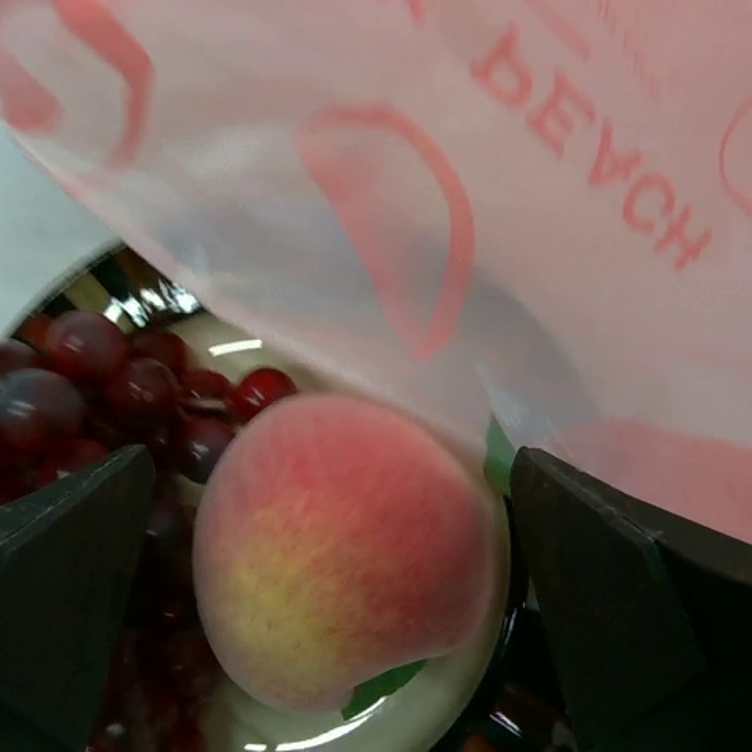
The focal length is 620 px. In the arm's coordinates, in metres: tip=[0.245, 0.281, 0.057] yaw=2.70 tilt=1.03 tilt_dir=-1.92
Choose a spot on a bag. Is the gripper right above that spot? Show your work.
Bag: pixel (535, 220)
Where the gripper would land: (360, 469)
Offset right in the picture ~ 0.059 m
Offset up in the picture ~ 0.079 m
Picture right, in the arm's axes = (cos(yaw), sin(yaw)) = (cos(2.70), sin(2.70)) = (-0.904, 0.427)
Picture up, in the arm's axes = (-sin(yaw), cos(yaw)) = (-0.427, -0.904)
Move = offset right * picture right + offset up * picture up = 0.059 * (-0.904, 0.427) + 0.079 * (-0.427, -0.904) = (-0.087, -0.046) m
New position = tip + move = (0.245, 0.281) + (-0.087, -0.046) = (0.158, 0.235) m
Length of the move = sqrt((-0.087)**2 + (-0.046)**2) = 0.098 m
Lined up (within 0.02 m)? 0.098 >= 0.02, so no
